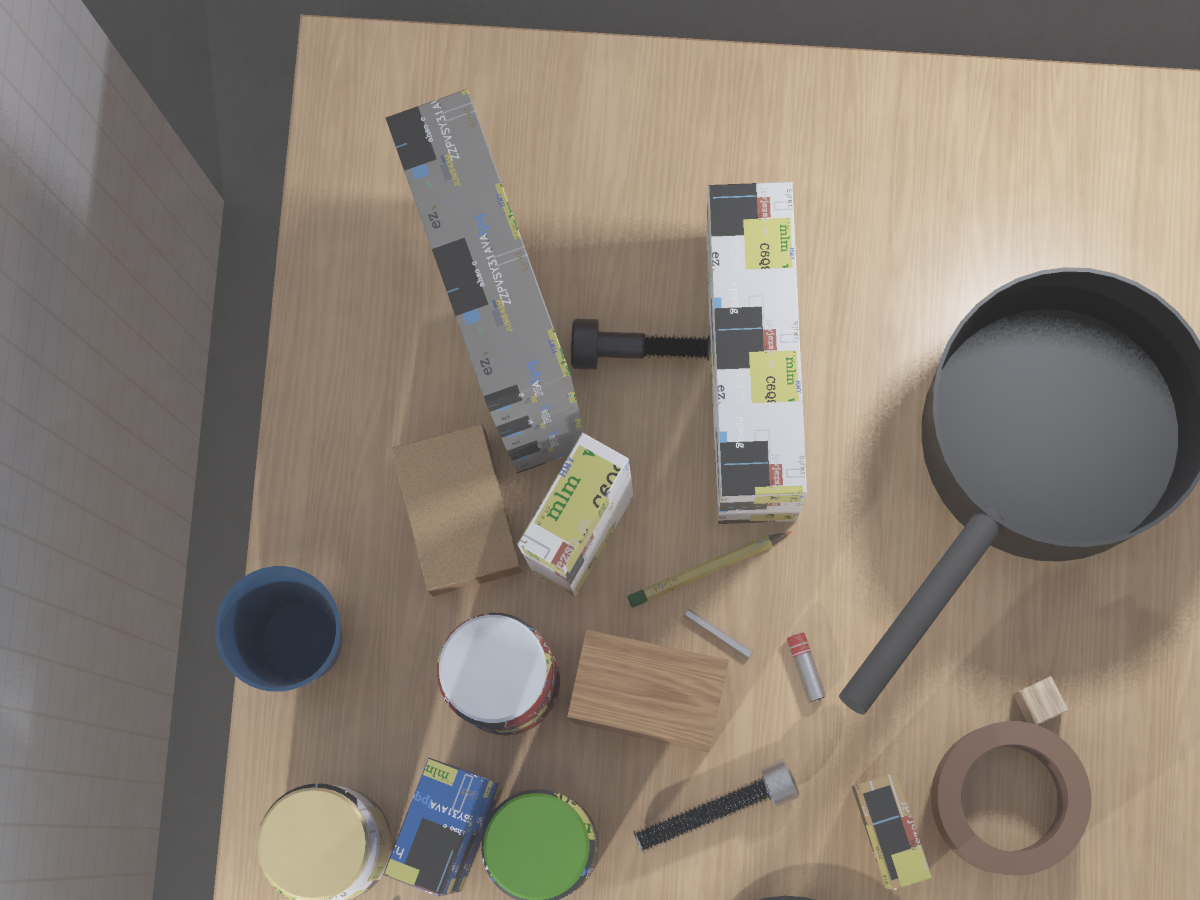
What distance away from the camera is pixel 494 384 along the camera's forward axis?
1.540 metres

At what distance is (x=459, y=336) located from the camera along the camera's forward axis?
1.846 meters

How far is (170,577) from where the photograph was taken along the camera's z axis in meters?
2.402

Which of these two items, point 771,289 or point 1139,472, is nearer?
point 771,289

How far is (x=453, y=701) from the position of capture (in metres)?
1.660

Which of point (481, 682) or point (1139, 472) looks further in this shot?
point (1139, 472)

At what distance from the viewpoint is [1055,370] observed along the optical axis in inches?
71.76

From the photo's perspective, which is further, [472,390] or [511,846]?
[472,390]

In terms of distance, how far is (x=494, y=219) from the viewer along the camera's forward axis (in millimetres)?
1558

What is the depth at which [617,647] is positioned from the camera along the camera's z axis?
1.707 metres

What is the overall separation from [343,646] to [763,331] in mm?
401

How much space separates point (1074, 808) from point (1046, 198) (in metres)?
0.463

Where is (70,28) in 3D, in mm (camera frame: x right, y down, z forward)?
(-415, -331, 1904)

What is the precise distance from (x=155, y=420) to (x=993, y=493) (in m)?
0.861

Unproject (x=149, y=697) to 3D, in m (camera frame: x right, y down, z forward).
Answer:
(-0.435, 0.239, 2.345)

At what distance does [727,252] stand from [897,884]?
456 millimetres

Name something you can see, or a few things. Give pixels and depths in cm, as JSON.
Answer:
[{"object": "jar", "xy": [498, 674], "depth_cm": 166.2}, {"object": "box", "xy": [755, 353], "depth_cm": 168.5}]

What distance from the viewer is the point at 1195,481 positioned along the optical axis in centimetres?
169.4
